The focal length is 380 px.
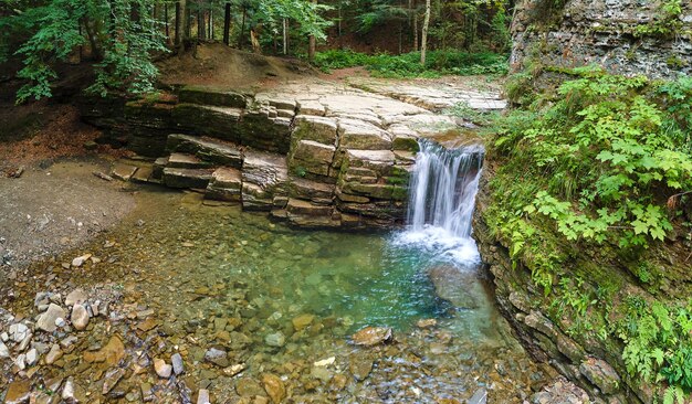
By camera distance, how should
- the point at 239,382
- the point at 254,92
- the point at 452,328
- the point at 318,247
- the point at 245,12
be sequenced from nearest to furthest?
the point at 239,382 → the point at 452,328 → the point at 318,247 → the point at 254,92 → the point at 245,12

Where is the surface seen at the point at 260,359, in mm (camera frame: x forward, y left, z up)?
(4855, 1106, -2034)

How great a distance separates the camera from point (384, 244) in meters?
7.84

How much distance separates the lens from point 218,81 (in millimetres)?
11633

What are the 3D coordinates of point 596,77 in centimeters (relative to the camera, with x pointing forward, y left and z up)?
(532, -354, 176)

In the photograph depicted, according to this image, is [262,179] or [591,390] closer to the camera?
[591,390]

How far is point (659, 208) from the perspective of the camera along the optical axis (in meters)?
3.95

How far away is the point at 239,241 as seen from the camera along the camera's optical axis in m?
7.46

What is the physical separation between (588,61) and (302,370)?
20.5ft

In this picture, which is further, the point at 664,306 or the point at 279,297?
the point at 279,297

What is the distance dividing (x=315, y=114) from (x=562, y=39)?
218 inches

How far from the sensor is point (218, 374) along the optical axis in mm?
4574

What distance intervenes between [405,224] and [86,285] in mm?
6032

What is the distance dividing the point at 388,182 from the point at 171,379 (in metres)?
5.47

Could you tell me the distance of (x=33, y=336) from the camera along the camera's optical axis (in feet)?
15.6

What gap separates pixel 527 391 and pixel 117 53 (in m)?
10.5

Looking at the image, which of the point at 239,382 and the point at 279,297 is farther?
the point at 279,297

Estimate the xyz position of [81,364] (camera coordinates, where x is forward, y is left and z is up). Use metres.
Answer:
(4.47, 3.15, -1.94)

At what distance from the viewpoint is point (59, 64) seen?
11711 millimetres

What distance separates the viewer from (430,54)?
1964cm

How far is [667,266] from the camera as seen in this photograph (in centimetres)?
393

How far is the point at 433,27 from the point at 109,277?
21.9 m

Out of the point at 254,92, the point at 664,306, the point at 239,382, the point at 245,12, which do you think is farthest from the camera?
the point at 245,12
